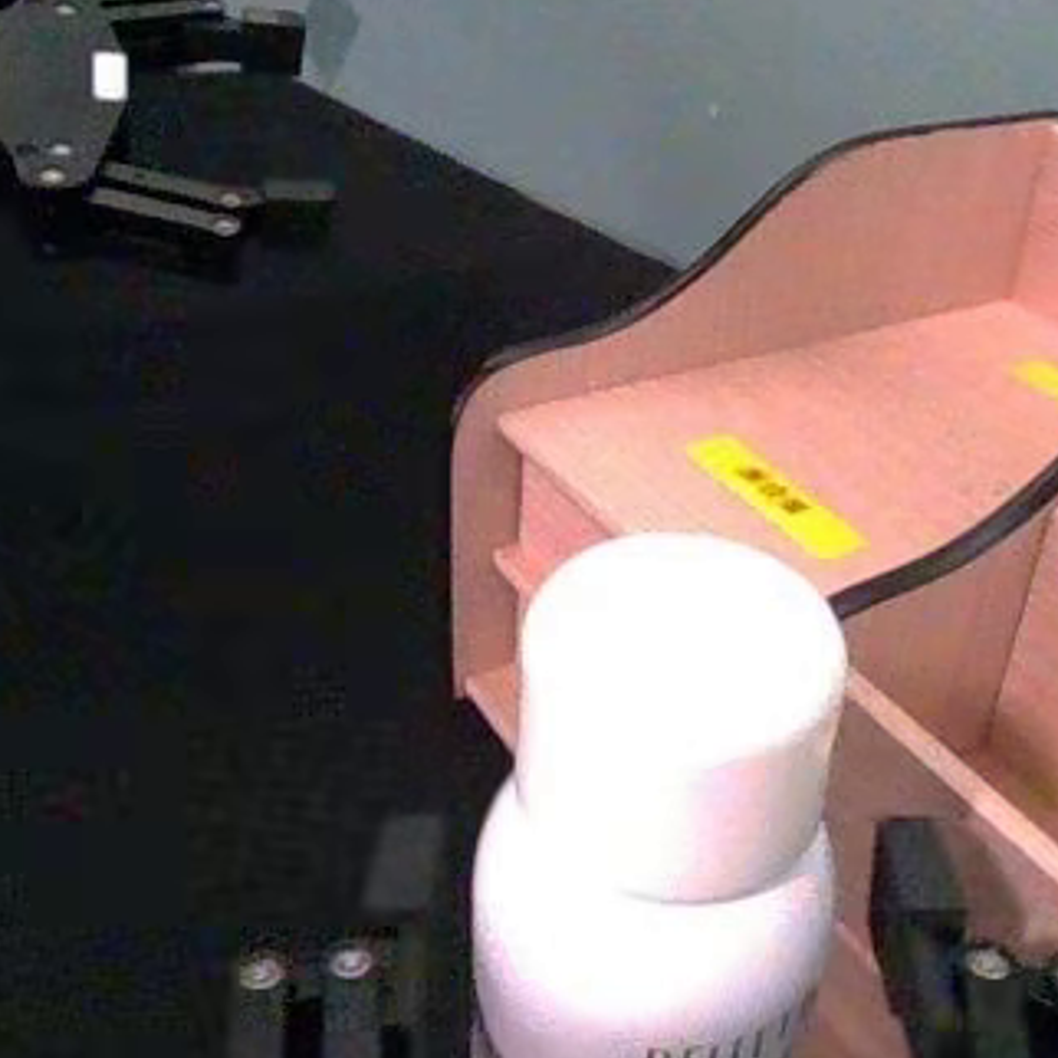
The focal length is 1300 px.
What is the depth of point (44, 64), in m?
0.337
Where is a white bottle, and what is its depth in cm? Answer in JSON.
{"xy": [655, 862], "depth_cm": 13.5}
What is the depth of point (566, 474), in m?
0.281
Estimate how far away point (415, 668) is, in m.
0.352
